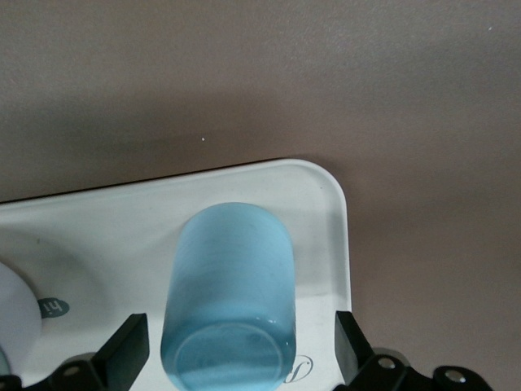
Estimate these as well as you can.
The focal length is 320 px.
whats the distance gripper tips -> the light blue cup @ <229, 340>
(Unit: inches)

About 1.7 inches.

